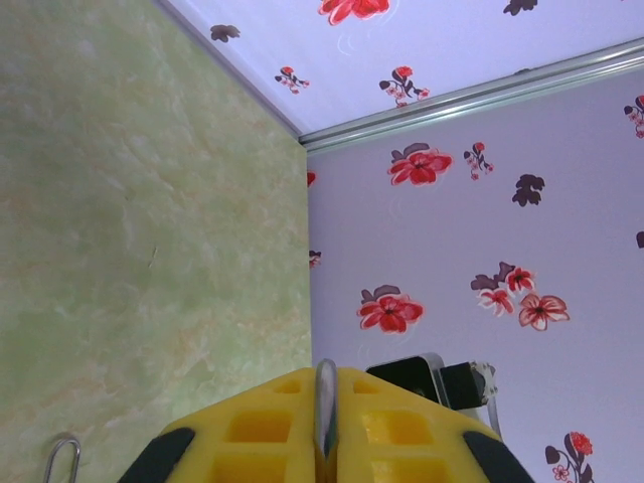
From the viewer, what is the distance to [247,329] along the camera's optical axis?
0.540 metres

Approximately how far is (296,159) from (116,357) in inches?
19.77

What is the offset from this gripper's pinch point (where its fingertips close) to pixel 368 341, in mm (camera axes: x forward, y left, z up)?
(616, -83, -151)

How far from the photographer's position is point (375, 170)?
0.781m

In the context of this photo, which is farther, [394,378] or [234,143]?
[234,143]

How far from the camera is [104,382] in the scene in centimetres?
34.1

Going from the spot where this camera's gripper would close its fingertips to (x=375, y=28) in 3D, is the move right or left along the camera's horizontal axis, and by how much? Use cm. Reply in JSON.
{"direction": "right", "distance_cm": 7.7}

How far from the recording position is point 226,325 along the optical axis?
501 mm

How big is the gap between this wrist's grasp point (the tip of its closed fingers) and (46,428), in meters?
0.309

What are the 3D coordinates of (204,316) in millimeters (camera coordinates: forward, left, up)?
(468, 139, -89)

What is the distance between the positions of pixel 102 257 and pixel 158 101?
0.199 metres

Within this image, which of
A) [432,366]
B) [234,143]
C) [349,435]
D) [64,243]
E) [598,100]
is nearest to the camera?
[349,435]

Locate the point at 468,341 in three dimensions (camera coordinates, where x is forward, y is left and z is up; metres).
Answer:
(0.645, -0.240, -0.165)

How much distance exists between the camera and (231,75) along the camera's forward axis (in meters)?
0.602

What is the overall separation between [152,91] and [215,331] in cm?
28.9

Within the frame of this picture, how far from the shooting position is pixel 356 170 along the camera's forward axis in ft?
2.625

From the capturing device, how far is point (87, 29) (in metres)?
0.378

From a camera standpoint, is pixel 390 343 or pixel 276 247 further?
pixel 390 343

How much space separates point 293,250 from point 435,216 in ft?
0.858

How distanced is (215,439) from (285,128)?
742mm

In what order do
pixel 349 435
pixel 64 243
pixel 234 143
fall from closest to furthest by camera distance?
pixel 349 435
pixel 64 243
pixel 234 143

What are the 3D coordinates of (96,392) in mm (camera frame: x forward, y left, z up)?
(333, 192, -129)

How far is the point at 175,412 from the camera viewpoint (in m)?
0.406

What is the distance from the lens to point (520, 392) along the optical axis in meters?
0.599

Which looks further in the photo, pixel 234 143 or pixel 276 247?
pixel 276 247

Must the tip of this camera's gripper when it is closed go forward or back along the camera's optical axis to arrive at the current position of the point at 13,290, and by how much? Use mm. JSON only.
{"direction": "forward", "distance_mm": 193}

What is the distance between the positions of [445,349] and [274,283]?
1.001 ft
